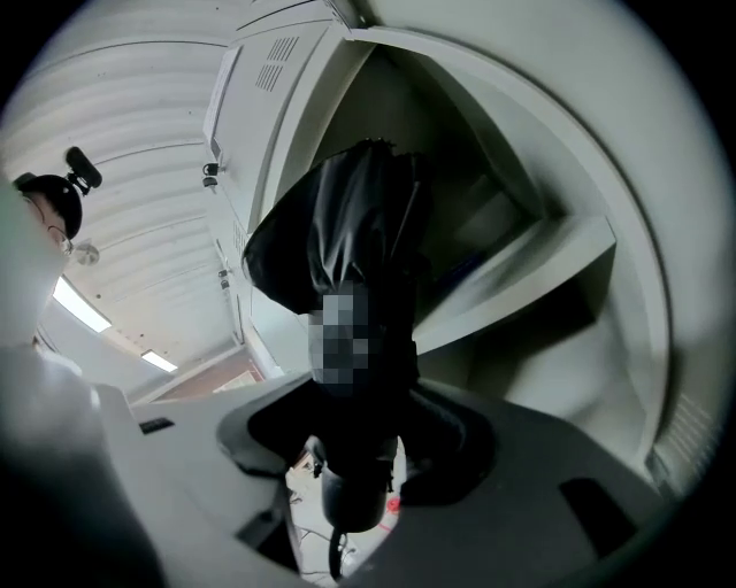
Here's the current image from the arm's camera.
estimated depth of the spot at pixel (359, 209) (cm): 9
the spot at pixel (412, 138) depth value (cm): 22
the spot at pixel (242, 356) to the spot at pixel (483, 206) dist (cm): 521
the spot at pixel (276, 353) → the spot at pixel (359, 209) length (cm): 41
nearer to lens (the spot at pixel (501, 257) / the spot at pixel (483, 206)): spot at pixel (501, 257)
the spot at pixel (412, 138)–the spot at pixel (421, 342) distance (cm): 31
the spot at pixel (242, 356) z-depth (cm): 379
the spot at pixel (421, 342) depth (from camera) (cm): 18
